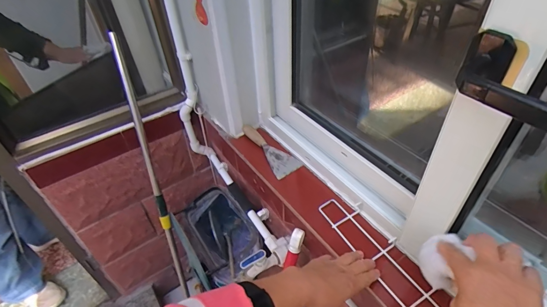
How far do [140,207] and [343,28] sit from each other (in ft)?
3.477

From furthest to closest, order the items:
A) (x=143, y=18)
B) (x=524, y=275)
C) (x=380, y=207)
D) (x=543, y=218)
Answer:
(x=143, y=18) → (x=543, y=218) → (x=380, y=207) → (x=524, y=275)

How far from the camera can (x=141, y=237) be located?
3.778 feet

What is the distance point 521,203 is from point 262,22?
2.557 feet

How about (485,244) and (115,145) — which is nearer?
(485,244)

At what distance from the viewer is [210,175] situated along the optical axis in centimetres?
121.2

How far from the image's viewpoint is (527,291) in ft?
1.088

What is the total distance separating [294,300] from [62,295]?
1.326 metres

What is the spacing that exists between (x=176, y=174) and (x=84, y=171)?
28.2cm

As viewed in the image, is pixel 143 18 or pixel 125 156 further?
pixel 143 18

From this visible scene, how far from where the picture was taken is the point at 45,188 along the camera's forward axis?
848 mm

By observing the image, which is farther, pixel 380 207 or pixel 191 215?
pixel 191 215

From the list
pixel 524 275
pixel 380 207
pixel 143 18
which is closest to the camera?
pixel 524 275

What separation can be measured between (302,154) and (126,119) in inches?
20.45

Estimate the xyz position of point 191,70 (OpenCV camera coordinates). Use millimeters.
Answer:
(-227, -230, 884)

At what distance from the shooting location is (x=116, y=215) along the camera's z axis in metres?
1.045

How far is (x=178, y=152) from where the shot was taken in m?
1.047

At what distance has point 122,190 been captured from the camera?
1.000m

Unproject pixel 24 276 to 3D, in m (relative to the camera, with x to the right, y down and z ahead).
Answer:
(-0.929, 0.459, 1.194)

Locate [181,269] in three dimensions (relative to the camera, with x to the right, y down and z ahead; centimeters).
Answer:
(-28.4, 35.9, 99.1)

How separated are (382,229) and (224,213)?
2.301ft

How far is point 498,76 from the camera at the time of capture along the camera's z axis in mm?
301

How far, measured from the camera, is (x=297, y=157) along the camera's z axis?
0.743 metres
